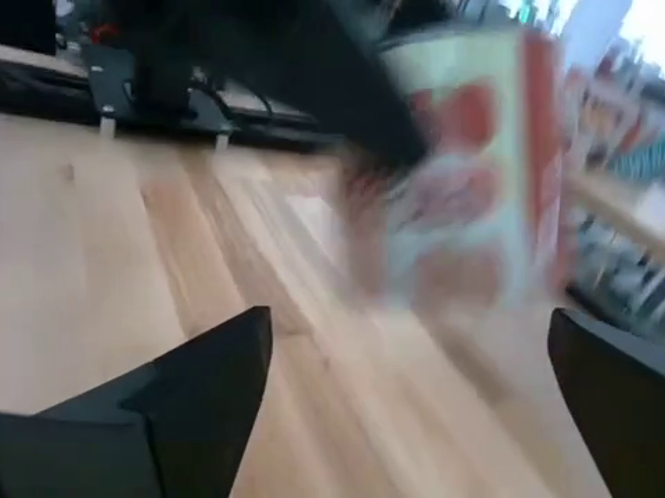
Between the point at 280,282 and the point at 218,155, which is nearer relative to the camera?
the point at 280,282

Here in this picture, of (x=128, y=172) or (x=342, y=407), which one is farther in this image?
(x=128, y=172)

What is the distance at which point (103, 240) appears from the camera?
0.313 meters

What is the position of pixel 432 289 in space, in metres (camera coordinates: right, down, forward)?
(0.022, 0.009, 0.097)

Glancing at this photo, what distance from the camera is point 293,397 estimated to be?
25.3cm

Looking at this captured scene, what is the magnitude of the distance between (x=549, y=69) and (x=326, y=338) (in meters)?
0.240

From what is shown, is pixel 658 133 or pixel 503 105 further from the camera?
pixel 658 133

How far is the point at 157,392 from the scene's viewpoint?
66 mm

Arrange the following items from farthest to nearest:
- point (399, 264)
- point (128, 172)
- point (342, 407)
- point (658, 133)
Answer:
point (128, 172), point (658, 133), point (342, 407), point (399, 264)

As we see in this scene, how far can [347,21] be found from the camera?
9.7cm

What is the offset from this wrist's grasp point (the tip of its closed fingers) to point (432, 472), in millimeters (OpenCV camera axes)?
(34, 103, 133)

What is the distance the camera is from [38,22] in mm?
741

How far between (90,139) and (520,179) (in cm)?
42.4

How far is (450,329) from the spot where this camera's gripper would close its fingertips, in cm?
26.9

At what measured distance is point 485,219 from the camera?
94 millimetres

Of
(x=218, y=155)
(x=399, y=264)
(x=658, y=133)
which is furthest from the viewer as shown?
(x=218, y=155)

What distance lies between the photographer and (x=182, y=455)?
0.223 feet

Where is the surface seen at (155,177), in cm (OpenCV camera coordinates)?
(-15.0, -6.1, 40.3)

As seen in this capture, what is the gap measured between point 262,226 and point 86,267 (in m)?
0.144

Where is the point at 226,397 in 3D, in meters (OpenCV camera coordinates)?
(-0.019, 0.027, 0.082)

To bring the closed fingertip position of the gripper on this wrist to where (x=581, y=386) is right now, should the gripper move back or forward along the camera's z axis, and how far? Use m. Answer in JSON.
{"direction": "back", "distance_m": 0.020}

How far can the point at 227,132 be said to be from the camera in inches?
19.54

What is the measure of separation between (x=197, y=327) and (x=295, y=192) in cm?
22.7

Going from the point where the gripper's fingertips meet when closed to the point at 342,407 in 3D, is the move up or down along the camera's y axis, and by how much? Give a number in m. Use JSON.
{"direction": "down", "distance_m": 0.072}

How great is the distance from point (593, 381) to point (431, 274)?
0.038m

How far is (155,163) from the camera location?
42.4cm

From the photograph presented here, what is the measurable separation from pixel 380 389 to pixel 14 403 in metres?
0.183
